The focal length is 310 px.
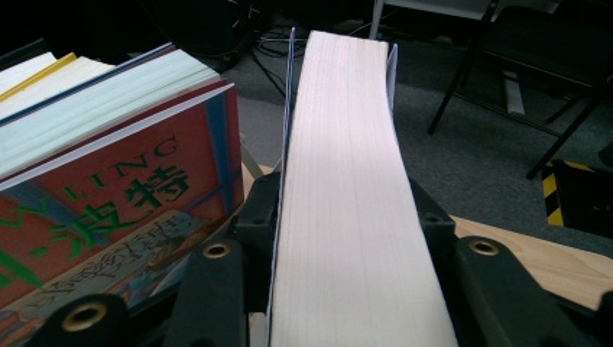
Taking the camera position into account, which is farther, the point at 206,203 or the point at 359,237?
the point at 206,203

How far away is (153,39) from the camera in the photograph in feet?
4.42

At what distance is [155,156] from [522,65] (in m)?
1.23

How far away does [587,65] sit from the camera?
1.00 meters

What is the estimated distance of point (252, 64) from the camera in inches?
64.91

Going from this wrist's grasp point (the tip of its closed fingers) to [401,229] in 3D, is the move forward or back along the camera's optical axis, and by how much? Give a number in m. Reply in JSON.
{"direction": "back", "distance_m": 0.037}

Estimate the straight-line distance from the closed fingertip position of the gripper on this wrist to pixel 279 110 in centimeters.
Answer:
136.8

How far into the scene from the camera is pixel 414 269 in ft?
0.22

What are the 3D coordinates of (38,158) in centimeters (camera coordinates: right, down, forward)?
(-8.0, -0.5, 9.3)

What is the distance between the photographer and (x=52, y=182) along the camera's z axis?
0.10 meters

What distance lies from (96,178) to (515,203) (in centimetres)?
136.8

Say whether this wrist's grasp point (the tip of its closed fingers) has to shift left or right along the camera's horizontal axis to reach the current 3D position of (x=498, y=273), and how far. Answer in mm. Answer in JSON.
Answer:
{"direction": "right", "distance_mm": 29}

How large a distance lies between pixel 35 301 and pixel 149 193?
0.06 meters

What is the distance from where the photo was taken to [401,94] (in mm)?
1527

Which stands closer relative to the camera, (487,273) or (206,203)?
(487,273)

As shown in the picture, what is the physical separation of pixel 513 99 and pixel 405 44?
661 millimetres

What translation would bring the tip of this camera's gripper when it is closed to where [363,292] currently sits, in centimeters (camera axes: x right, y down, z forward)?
(0.3, 1.6, -4.8)

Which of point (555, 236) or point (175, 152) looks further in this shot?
point (555, 236)

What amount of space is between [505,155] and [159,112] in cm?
149.8

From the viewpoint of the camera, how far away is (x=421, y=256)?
70 millimetres

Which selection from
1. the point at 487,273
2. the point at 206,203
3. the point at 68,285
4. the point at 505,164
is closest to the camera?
the point at 487,273

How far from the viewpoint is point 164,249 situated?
6.43 inches

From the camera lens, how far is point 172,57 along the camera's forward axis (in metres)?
0.13

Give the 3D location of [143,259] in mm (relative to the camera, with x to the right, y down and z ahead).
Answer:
(-81, 43, 156)

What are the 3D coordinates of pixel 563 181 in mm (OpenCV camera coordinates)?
(1001, 27, 1207)

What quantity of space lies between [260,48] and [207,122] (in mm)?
1756

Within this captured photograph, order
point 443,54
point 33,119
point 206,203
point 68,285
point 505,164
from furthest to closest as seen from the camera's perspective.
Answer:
point 443,54, point 505,164, point 206,203, point 68,285, point 33,119
